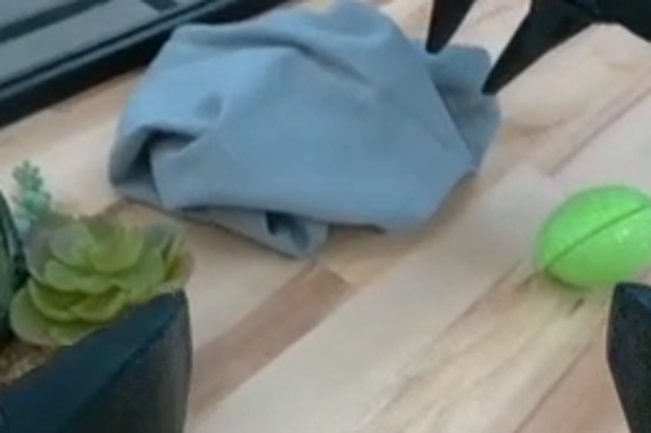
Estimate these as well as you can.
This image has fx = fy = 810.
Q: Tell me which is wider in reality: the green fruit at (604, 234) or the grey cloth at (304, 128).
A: The grey cloth
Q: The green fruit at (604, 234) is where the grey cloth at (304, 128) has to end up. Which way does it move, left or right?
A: Right
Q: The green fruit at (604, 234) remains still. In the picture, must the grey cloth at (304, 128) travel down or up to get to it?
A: Down
